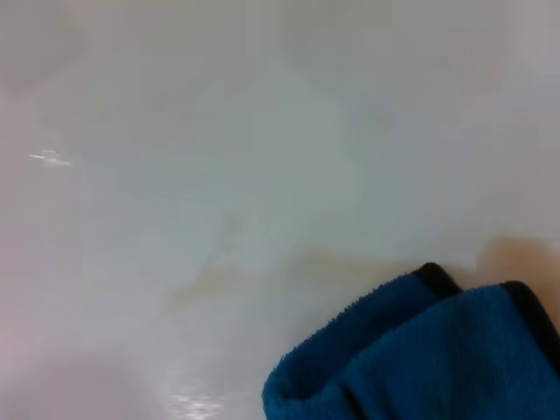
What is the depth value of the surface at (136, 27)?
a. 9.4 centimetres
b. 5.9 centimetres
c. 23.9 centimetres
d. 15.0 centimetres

c

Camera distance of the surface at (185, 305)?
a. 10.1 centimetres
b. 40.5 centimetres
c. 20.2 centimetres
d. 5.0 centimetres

c

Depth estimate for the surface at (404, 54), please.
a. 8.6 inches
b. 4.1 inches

a

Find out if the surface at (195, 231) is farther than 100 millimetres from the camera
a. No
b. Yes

b

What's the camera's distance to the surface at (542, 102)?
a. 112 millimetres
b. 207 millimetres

b

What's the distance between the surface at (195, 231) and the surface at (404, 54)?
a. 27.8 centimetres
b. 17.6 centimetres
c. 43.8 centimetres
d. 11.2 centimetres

d

